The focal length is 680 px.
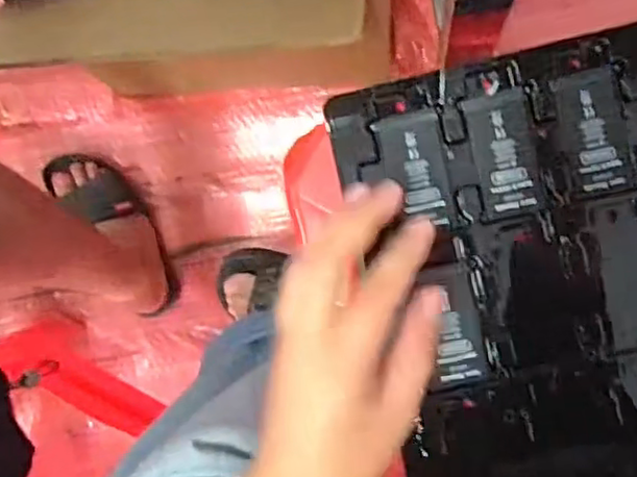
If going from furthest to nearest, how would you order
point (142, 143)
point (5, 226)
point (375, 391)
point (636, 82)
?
point (142, 143)
point (5, 226)
point (636, 82)
point (375, 391)

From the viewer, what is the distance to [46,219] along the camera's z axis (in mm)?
754

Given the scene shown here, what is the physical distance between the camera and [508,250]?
46.3 centimetres

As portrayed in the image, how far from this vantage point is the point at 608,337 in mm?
452

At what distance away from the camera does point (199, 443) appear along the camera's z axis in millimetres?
497

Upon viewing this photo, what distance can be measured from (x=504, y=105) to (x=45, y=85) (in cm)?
68.9

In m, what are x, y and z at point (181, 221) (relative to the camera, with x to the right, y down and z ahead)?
(-0.193, -0.023, 0.996)

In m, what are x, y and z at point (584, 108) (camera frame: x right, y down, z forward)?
(0.181, -0.088, 0.455)

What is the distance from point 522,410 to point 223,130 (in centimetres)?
64.6

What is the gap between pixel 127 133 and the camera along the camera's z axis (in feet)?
3.253

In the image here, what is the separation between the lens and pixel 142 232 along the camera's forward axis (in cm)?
93.4

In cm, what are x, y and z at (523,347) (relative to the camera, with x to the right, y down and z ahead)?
(14.4, 7.6, 46.2)

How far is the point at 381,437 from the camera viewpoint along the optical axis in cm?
30.0

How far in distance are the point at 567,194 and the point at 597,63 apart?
90mm

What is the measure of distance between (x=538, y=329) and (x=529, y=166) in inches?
4.48

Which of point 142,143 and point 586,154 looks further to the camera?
point 142,143

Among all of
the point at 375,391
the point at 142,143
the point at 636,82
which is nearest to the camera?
the point at 375,391

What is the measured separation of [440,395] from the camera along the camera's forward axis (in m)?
0.465

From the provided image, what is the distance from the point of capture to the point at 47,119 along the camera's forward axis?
98.6 centimetres

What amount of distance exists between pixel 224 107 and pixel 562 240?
24.03 inches

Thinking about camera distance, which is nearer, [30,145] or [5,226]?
[5,226]

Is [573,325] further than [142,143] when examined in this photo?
No

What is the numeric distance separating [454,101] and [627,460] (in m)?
0.278
